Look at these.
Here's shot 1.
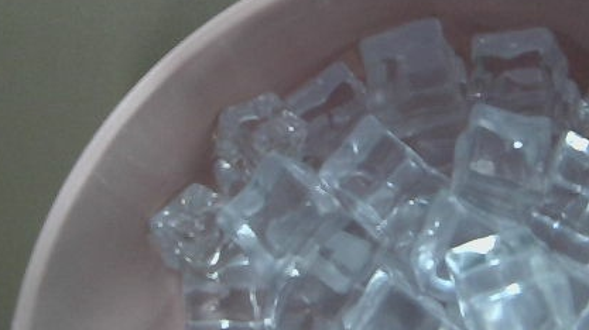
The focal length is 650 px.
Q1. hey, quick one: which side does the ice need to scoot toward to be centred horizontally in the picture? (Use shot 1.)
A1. left

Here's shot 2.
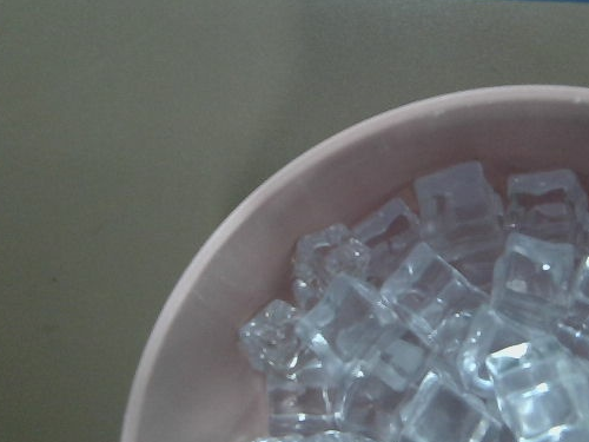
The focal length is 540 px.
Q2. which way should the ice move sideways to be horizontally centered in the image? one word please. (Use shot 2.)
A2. left

